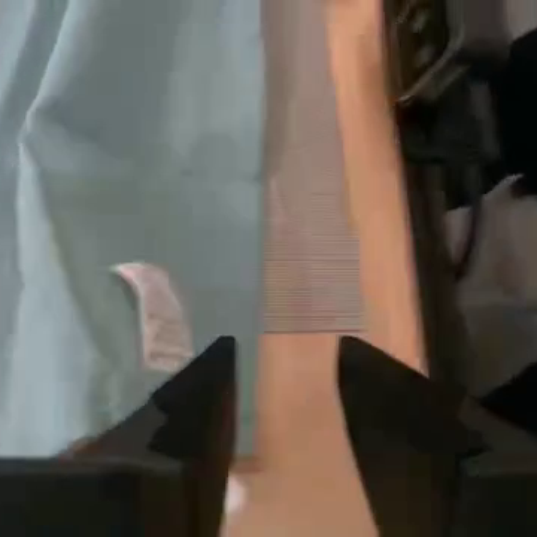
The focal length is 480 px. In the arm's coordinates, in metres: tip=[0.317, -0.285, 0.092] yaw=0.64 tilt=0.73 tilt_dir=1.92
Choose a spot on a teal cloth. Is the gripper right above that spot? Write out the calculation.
Teal cloth: pixel (12, 140)
Going straight down, the gripper lands at: (216, 394)
Gap right in the picture ≈ -0.088 m
Gap up in the picture ≈ 0.099 m
Picture right, in the arm's axes = (cos(yaw), sin(yaw)) = (cos(0.64), sin(0.64)) = (0.802, 0.597)
Picture up, in the arm's axes = (-sin(yaw), cos(yaw)) = (-0.597, 0.802)
Move = gap right × picture right + gap up × picture up = -0.088 × (0.802, 0.597) + 0.099 × (-0.597, 0.802) = (-0.130, 0.027) m
Target = tip + move = (0.317, -0.285) + (-0.130, 0.027) = (0.187, -0.258) m
Length of the move = √((-0.130)² + 0.027²) = 0.133 m
Lined up (within 0.02 m)? 0.133 ≥ 0.02, so no
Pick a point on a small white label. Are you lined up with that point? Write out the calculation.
Small white label: pixel (166, 340)
Going straight down, the gripper lands at: (216, 394)
Gap right in the picture ≈ -0.021 m
Gap up in the picture ≈ 0.021 m
Picture right, in the arm's axes = (cos(yaw), sin(yaw)) = (cos(0.64), sin(0.64)) = (0.802, 0.597)
Picture up, in the arm's axes = (-sin(yaw), cos(yaw)) = (-0.597, 0.802)
Move = gap right × picture right + gap up × picture up = -0.021 × (0.802, 0.597) + 0.021 × (-0.597, 0.802) = (-0.029, 0.004) m
Target = tip + move = (0.317, -0.285) + (-0.029, 0.004) = (0.288, -0.281) m
Length of the move = √((-0.029)² + 0.004²) = 0.029 m
Lined up (within 0.02 m)? 0.029 ≥ 0.02, so no
